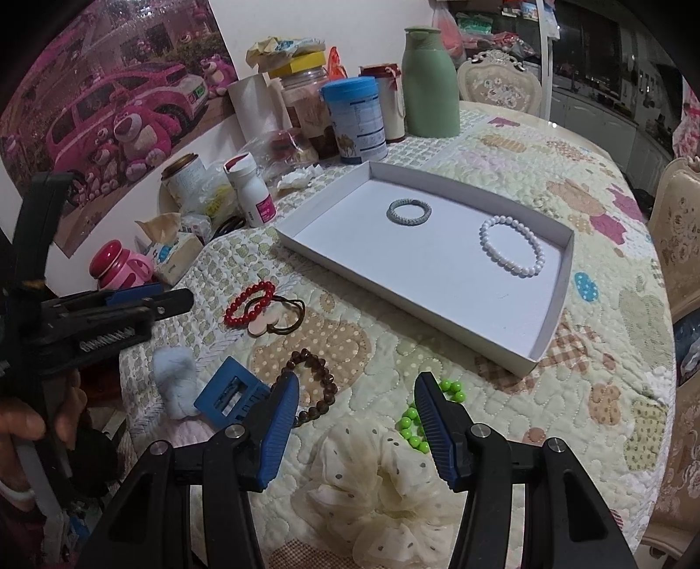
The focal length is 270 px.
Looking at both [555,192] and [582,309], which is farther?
[555,192]

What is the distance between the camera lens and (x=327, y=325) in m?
0.273

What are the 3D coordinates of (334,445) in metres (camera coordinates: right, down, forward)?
(-0.013, 0.101, 0.182)

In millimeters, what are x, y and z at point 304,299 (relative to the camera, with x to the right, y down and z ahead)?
(-54, -12, 302)

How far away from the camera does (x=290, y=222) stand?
0.354 metres

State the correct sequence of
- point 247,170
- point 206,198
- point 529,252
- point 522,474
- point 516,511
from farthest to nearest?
point 206,198 → point 247,170 → point 529,252 → point 516,511 → point 522,474

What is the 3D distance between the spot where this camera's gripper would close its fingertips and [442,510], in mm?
114

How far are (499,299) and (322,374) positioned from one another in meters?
0.192

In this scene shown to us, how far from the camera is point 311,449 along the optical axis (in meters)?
0.205

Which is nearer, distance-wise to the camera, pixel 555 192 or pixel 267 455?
pixel 267 455

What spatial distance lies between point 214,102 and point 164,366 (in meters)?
0.529

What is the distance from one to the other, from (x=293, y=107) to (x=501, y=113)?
27.07 inches

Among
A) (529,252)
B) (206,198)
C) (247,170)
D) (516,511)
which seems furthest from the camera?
(206,198)

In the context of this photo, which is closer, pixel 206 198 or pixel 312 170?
pixel 206 198

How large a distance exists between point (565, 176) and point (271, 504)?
0.682m

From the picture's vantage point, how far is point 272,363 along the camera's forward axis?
0.859 ft

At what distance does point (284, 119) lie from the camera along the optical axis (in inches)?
19.28

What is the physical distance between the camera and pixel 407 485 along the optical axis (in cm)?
15.0

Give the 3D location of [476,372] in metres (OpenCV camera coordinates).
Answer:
(0.109, 0.055, 0.215)

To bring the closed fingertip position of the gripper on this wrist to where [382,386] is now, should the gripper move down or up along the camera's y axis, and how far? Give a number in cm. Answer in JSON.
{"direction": "down", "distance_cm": 3.0}

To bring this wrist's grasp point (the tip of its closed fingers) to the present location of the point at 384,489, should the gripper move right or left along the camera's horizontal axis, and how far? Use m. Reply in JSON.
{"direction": "right", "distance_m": 0.021}

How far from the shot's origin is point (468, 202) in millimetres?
338

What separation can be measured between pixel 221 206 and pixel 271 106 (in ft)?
0.846

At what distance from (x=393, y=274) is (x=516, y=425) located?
197 millimetres

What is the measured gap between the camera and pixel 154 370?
222 mm

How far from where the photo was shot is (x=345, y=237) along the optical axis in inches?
13.54

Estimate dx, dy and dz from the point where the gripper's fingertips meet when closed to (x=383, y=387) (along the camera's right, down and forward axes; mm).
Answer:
(26, 30, 97)
